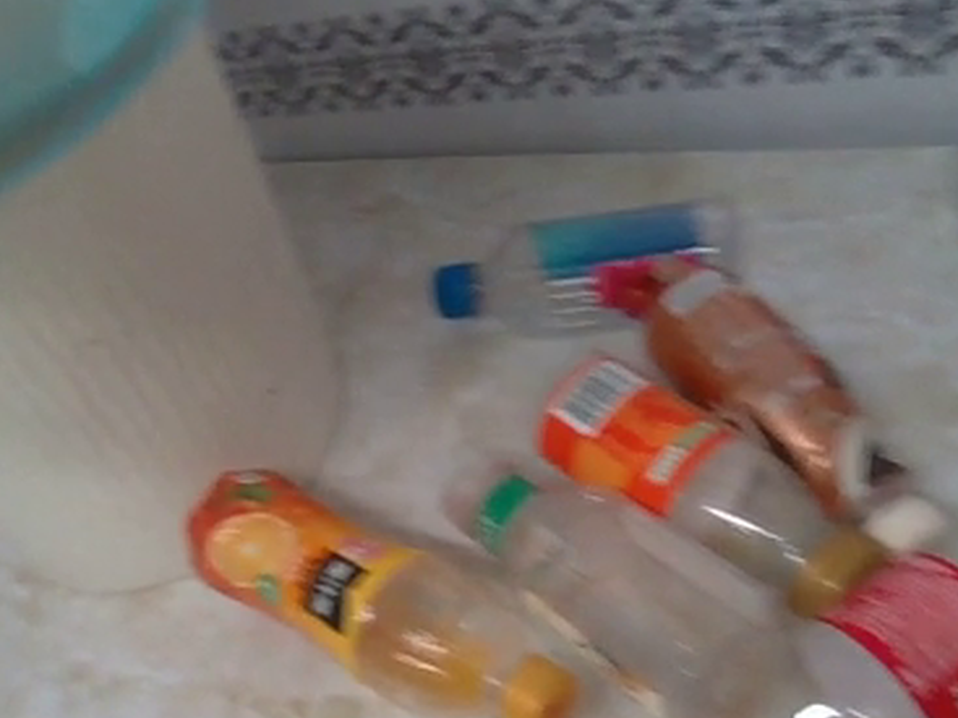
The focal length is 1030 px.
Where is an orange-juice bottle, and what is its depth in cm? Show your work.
Position in the image: (434, 638)
Opposite edges: (353, 671), (414, 550)
Apparent span = √((414 - 353)² + (671 - 550)²) = 136 px
True span ≈ 5.6 cm
Distance = focal length · true span / apparent span = 1030 · 5.6 / 136 = 42.4 cm
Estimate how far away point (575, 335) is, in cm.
56.2
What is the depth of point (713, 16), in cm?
58.5
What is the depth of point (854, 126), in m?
0.598
